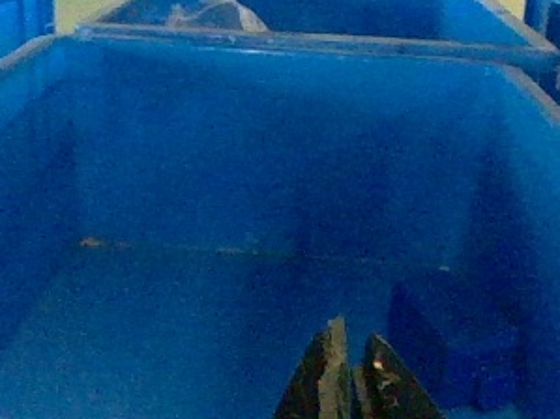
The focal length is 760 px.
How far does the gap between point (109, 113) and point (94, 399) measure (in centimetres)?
21.0

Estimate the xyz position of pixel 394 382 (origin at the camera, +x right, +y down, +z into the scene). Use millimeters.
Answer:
(14, 21, 91)

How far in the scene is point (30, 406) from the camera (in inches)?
16.18

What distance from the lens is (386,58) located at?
0.512 m

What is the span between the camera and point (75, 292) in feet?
1.675

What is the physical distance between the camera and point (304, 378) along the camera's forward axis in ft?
0.300

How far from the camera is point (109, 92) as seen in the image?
0.532m

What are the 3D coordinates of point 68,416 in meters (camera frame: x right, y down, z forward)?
(-0.114, 0.111, 0.408)

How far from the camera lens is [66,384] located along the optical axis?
0.430 meters

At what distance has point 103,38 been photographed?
51.9cm

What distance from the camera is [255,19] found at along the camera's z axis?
76.1cm

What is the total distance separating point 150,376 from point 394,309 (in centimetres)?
14.8

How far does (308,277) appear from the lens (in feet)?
1.753

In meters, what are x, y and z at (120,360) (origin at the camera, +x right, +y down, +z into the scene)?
(-0.095, 0.090, 0.453)

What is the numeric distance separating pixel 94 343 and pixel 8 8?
51.8 centimetres
